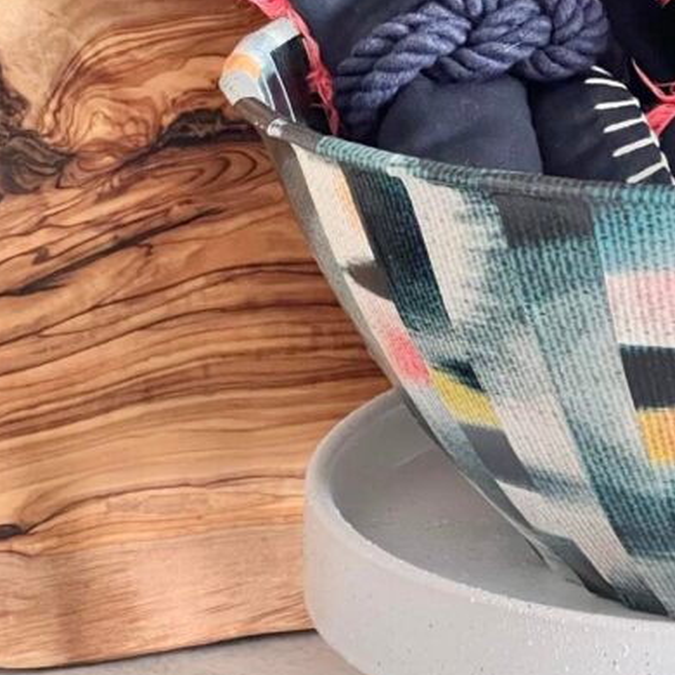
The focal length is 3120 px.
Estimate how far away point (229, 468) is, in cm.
82.6
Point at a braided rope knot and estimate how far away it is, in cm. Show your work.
Location: (473, 37)
Edge pixels: (334, 82), (597, 0)
Size in pixels = √((597 − 334)² + (82 − 0)²) = 275 px
True size ≈ 6.2 cm
Distance = focal length × true size / size in pixels = 3120 × 6.2 / 275 = 70.3 cm
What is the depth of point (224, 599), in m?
0.824
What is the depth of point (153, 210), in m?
0.809
